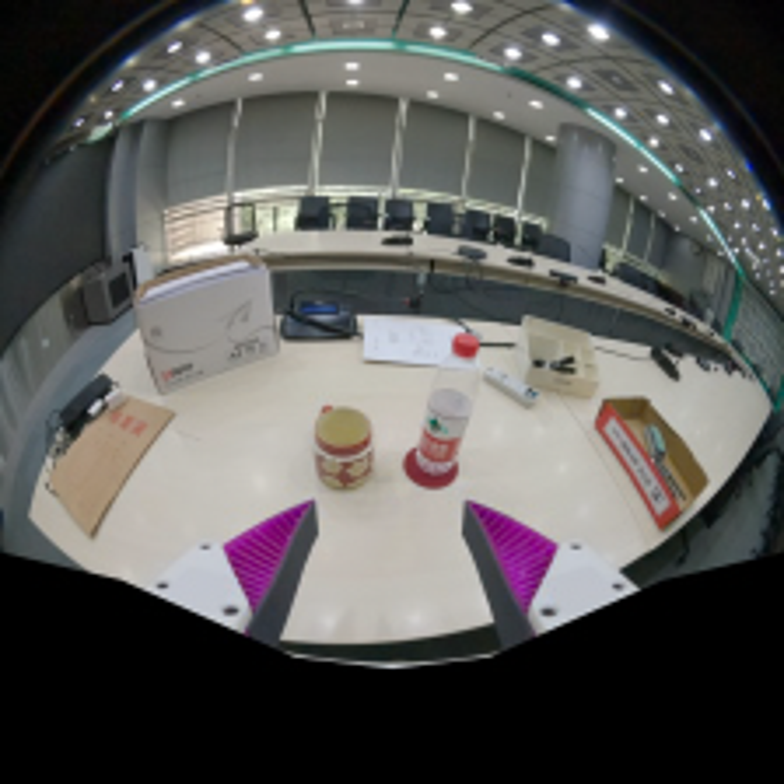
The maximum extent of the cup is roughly 11.6 cm.
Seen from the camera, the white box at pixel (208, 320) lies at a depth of 54.0 cm.
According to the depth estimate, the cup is 39.3 cm from the camera.
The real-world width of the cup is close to 7.5 cm.
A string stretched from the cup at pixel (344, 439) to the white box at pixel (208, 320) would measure 41.1 cm.
